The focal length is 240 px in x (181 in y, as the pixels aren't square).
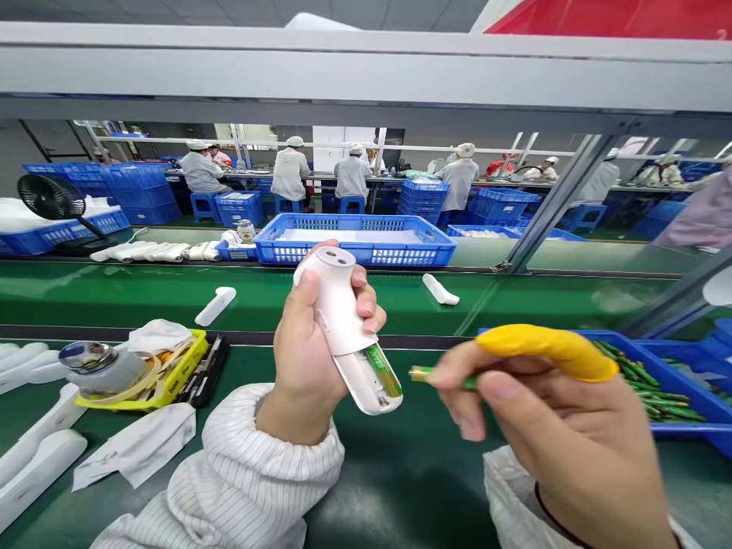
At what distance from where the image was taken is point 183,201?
3.27 m

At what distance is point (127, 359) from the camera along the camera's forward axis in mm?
269

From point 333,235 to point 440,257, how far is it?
479mm

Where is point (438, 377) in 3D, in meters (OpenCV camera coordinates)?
(0.034, 0.065, 0.119)

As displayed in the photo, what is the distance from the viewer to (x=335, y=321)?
0.502ft

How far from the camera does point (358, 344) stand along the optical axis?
0.497ft

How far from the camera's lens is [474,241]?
5.918 feet

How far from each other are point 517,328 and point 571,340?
0.064 feet

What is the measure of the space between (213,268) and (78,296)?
59.8cm

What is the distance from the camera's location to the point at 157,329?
33.6 cm

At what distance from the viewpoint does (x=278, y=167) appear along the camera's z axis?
9.879ft

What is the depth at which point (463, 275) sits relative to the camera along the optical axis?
2.723ft

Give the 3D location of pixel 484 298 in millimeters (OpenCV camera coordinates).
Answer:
(406, 113, 888)

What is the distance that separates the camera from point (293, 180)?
3.00m

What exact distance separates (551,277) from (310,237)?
3.057 ft

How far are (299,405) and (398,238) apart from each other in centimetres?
100.0

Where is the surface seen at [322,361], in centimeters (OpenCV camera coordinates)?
(-2.7, 7.0, 14.1)
